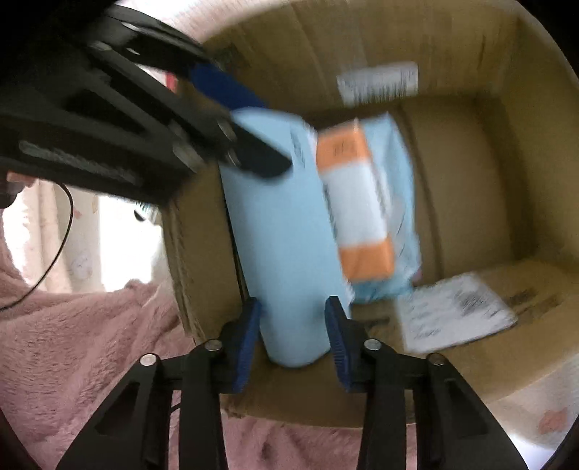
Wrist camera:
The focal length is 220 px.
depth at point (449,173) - 205 millimeters
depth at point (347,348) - 70 millimeters
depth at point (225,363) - 68 millimeters
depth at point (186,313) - 96 millimeters
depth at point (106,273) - 479 millimeters
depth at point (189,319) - 96 millimeters
